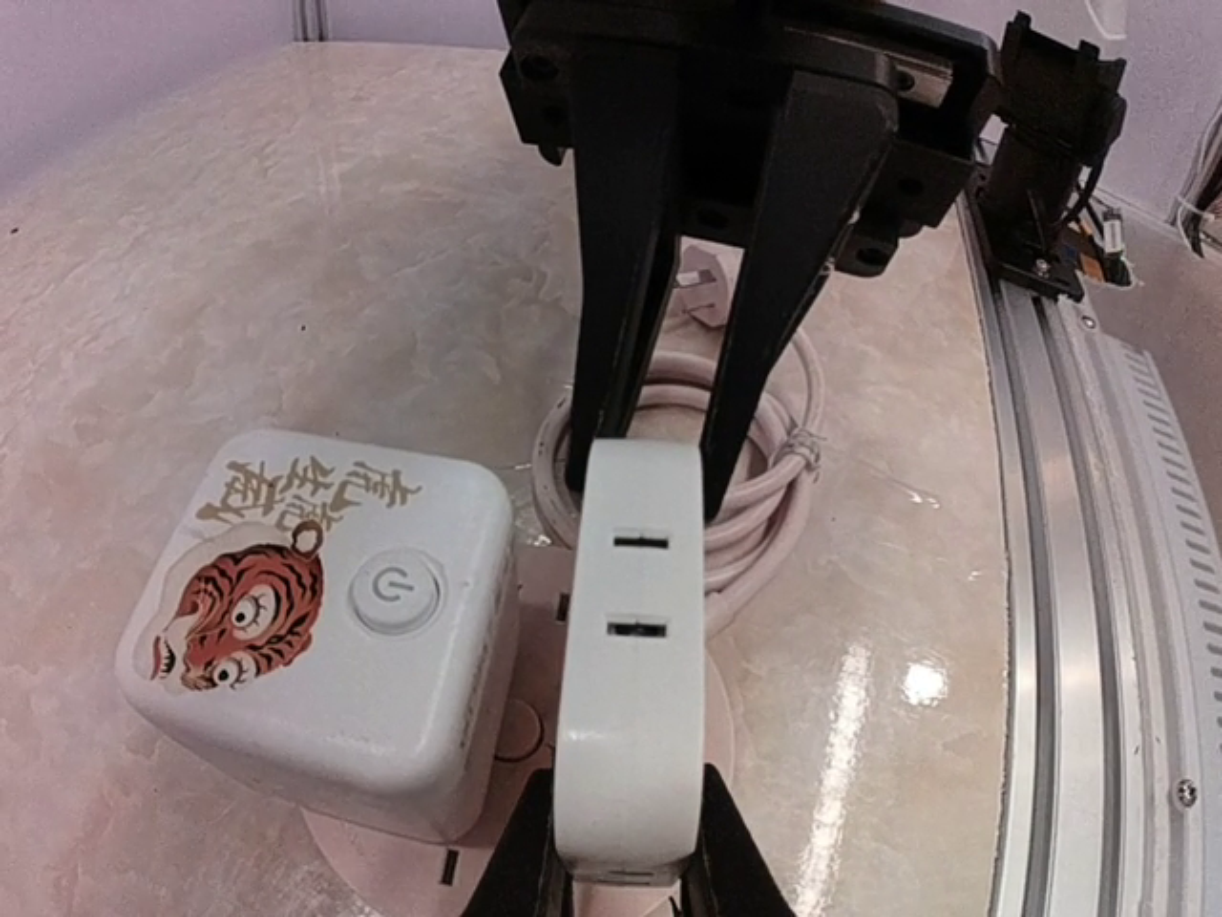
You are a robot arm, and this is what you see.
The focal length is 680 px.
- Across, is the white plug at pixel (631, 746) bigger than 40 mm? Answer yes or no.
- No.
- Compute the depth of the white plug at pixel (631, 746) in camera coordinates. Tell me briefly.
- From the viewpoint of this photo, the white plug at pixel (631, 746) is 6.9 cm away.
